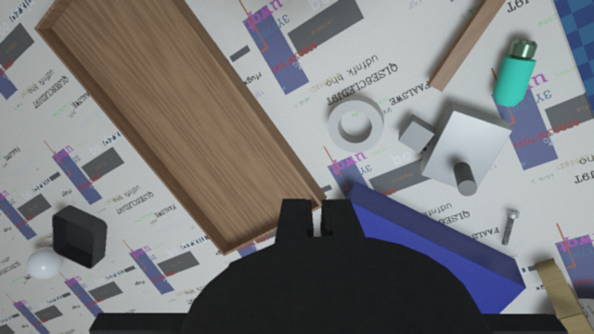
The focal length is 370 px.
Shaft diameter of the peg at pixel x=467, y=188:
1.4 centimetres
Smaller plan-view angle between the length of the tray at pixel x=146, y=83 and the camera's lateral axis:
53°
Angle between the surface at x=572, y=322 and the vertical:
89°
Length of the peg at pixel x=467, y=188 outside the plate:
3.6 centimetres
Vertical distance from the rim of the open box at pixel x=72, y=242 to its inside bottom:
2.2 centimetres
